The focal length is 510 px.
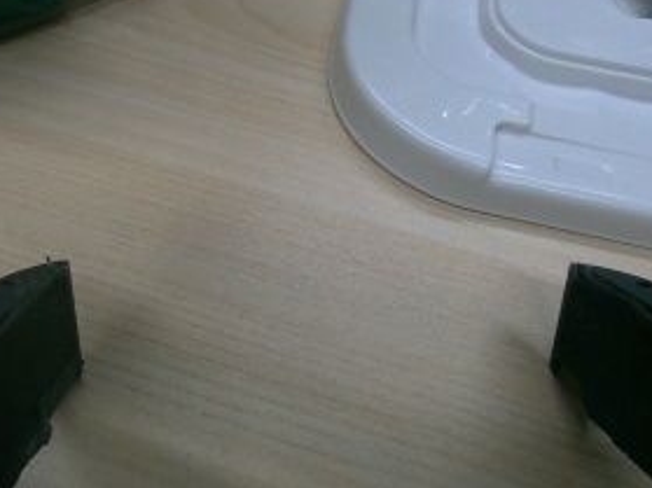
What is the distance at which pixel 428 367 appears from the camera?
0.099 meters

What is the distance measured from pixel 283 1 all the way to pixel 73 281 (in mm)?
99

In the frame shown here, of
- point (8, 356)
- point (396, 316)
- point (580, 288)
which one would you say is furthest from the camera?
point (396, 316)

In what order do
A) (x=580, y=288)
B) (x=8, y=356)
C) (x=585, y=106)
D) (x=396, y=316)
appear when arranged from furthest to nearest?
(x=585, y=106) > (x=396, y=316) > (x=580, y=288) > (x=8, y=356)

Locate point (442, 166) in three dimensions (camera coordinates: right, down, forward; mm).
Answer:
(24, -16, 111)

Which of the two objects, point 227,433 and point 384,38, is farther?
point 384,38

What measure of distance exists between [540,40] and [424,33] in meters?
0.028

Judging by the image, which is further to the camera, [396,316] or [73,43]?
[73,43]

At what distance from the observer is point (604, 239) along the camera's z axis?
11.7cm

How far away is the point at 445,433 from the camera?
9.4 cm

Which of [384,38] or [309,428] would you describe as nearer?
[309,428]

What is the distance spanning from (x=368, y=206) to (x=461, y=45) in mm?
50

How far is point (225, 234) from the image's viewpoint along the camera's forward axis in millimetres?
109

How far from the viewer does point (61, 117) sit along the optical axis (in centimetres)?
12.0

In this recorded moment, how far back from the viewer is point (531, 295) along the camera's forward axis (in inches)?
4.28

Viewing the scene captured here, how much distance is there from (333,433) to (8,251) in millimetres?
77

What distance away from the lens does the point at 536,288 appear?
4.32 inches

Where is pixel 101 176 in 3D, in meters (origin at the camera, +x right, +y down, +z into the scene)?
(-0.052, -0.016, 0.113)

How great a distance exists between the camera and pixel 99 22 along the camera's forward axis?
0.136m

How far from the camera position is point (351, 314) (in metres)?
0.103

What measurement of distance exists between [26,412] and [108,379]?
0.029m

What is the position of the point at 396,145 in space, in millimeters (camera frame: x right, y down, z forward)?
(15, -22, 114)
